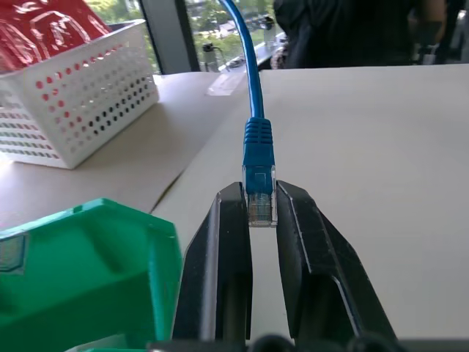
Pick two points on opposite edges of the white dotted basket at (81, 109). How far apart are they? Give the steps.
Physical span ~ 12.8 cm
Edges: (59, 54), (97, 148)
Span in the image = sqrt((97 - 59)**2 + (148 - 54)**2) = 101 px
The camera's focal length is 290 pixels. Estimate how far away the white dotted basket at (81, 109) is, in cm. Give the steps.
Distance = focal length * physical span / span in the image = 290 * 12.8 / 101 = 36.8 cm
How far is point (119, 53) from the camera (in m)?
0.426
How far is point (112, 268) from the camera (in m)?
0.212
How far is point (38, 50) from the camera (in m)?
0.392
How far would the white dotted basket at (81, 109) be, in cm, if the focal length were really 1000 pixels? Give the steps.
Distance = focal length * physical span / span in the image = 1000 * 12.8 / 101 = 126.7 cm
